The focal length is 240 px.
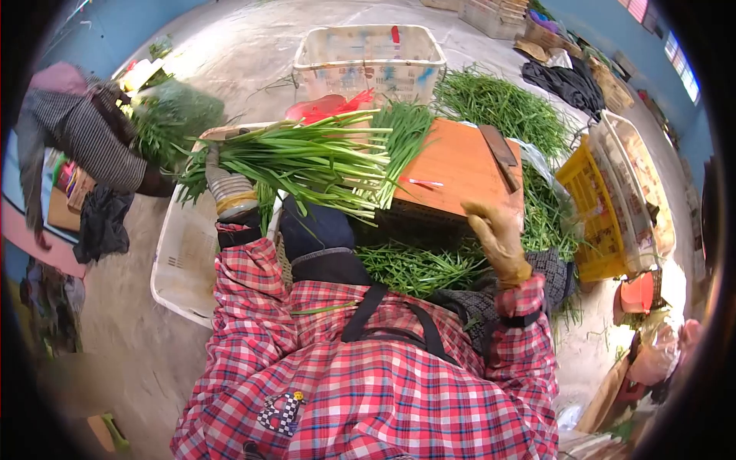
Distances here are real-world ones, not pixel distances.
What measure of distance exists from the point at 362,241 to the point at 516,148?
67.1cm

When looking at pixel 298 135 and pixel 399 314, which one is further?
pixel 399 314

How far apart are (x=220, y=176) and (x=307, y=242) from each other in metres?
0.245

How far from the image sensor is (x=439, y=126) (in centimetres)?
72.5

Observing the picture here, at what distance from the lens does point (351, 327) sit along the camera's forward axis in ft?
1.150

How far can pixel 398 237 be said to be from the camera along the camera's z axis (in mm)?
827

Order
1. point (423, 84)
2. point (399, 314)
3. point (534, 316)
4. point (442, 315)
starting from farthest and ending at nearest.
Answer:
point (423, 84) → point (442, 315) → point (399, 314) → point (534, 316)

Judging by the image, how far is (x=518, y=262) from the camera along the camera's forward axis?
0.909 feet

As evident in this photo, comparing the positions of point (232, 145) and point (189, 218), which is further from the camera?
point (189, 218)

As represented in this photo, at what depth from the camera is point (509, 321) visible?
277 millimetres

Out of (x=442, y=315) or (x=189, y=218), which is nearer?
(x=442, y=315)

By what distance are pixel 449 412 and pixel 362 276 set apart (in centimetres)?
33.4

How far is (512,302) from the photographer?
0.865ft

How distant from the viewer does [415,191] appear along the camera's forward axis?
64.7 cm

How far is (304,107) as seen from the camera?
0.979 metres

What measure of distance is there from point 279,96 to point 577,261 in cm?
187.5

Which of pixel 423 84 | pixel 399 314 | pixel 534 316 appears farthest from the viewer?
pixel 423 84

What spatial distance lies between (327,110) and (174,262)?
86.0 centimetres

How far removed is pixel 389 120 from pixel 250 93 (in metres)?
1.109

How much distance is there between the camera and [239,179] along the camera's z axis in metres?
0.304

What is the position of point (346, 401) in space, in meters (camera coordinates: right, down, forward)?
(-0.013, 0.158, 0.155)

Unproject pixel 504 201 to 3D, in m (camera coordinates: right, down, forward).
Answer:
(0.428, -0.045, 0.618)

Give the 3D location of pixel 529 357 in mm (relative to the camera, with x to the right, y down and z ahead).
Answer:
(247, 208, 233)
